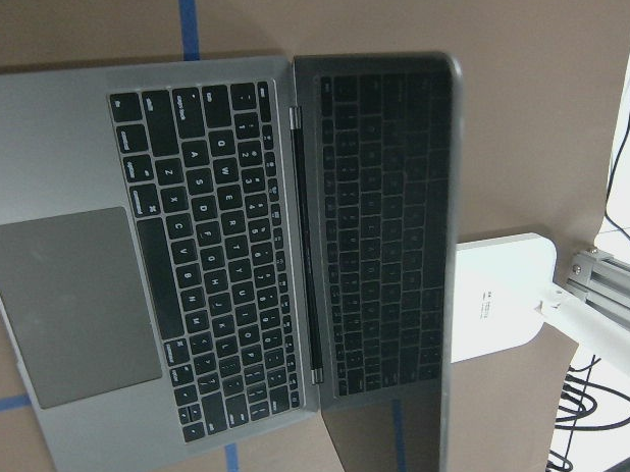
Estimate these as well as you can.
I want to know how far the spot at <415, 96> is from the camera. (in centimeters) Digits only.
16.7

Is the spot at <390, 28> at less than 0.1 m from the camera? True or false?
false

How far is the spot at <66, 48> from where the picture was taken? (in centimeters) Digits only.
27.8

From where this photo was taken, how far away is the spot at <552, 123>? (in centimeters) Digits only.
42.5

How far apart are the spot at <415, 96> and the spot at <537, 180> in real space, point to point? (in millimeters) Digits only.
323

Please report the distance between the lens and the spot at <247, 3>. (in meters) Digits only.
0.304

